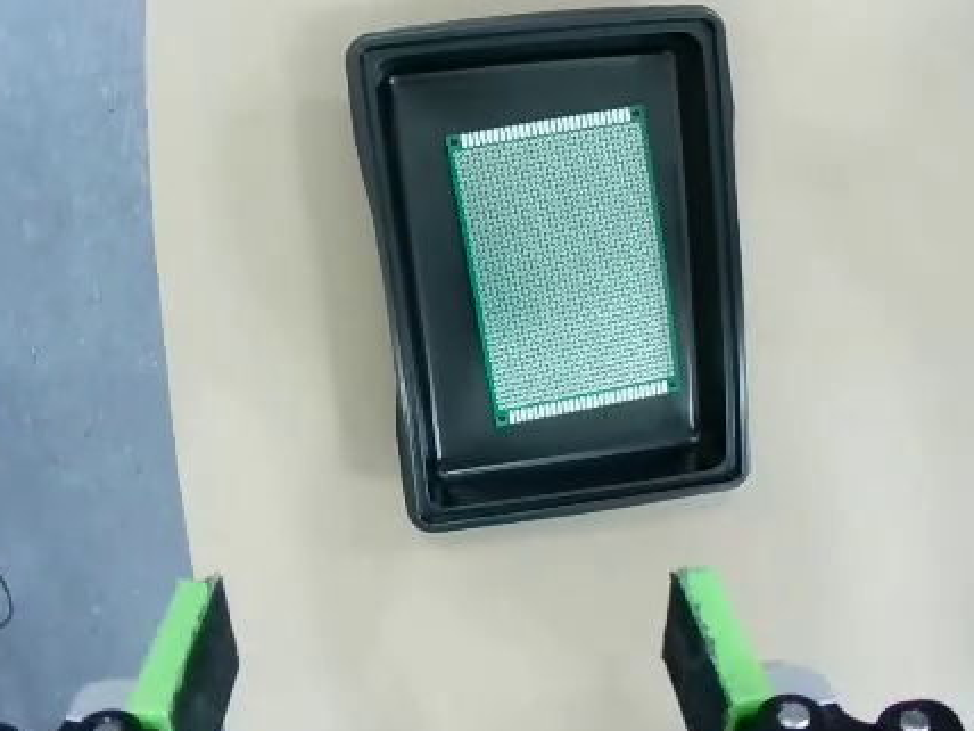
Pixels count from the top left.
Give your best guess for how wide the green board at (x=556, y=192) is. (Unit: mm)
79 mm

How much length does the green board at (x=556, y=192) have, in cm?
11.9 cm

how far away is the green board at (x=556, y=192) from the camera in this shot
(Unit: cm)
31.9 cm

